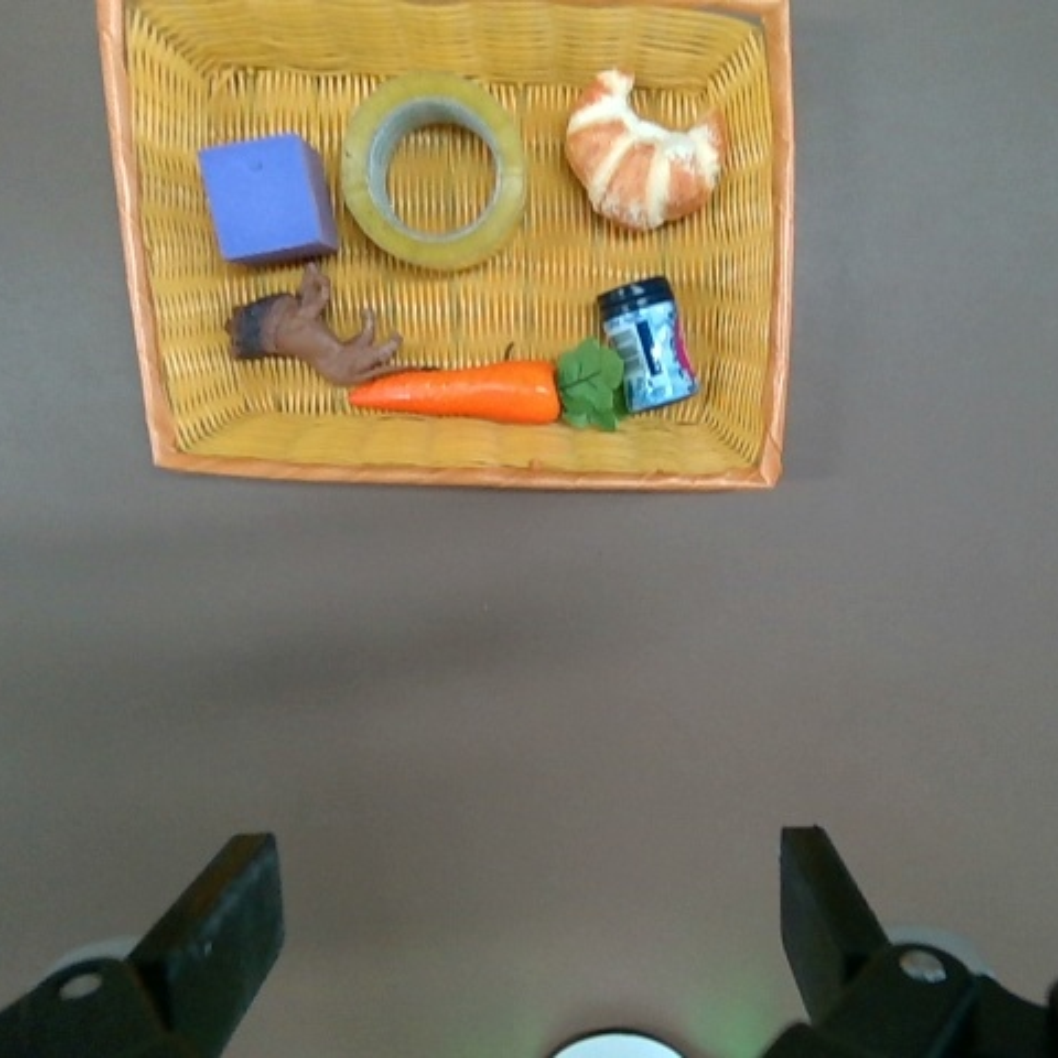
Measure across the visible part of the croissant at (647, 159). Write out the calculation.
True span ~ 9.6 cm
Edges: (570, 127), (714, 187)
Apparent span = sqrt((714 - 570)**2 + (187 - 127)**2) = 156 px
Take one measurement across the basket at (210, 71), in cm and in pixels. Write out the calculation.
True span ~ 39.8 cm
Edges: (124, 244), (792, 244)
Apparent span = 792 - 124 = 668 px
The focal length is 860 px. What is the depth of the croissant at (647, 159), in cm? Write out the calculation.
Depth = focal length * true span / apparent span = 860 * 9.6 / 156 = 52.9 cm
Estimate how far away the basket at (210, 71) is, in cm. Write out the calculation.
Depth = focal length * true span / apparent span = 860 * 39.8 / 668 = 51.2 cm
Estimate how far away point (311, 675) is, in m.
0.623
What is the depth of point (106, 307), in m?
0.573
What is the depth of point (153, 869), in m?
0.650
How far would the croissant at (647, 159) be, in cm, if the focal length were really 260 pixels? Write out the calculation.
Depth = focal length * true span / apparent span = 260 * 9.6 / 156 = 16.0 cm
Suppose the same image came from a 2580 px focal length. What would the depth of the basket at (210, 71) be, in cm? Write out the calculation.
Depth = focal length * true span / apparent span = 2580 * 39.8 / 668 = 153.7 cm
